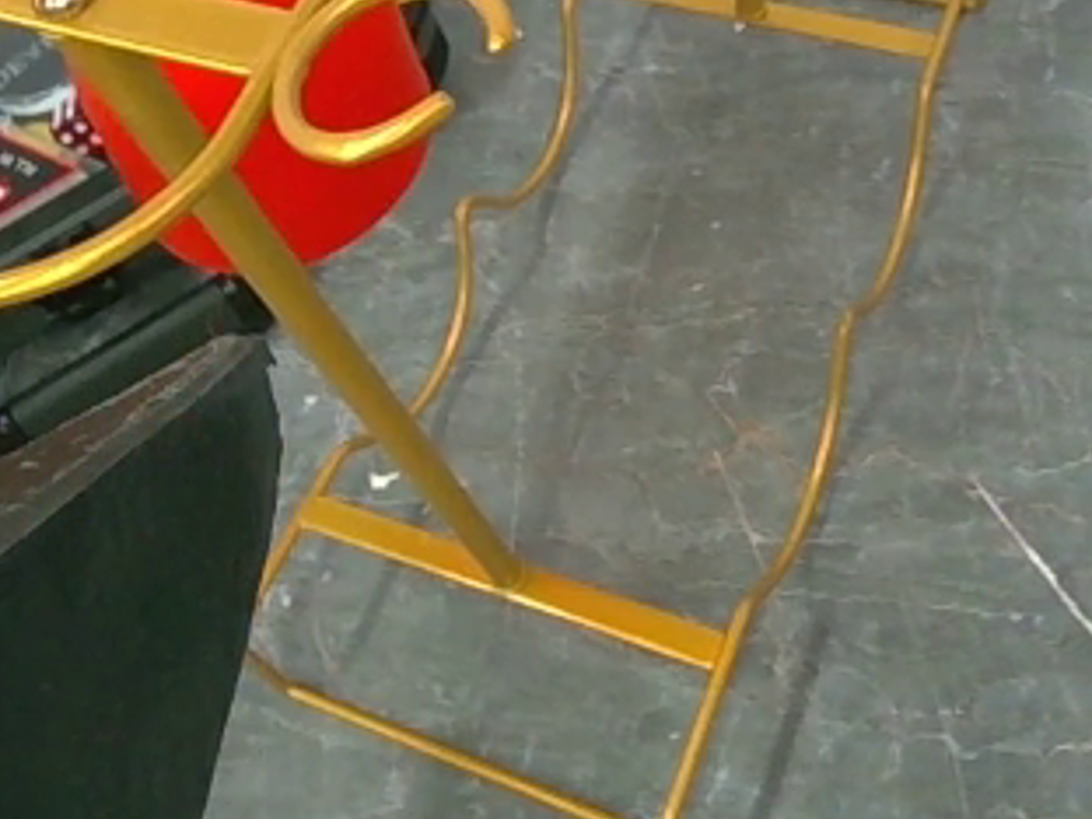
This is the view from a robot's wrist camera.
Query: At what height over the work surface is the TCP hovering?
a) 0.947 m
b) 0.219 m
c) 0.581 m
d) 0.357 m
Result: d)
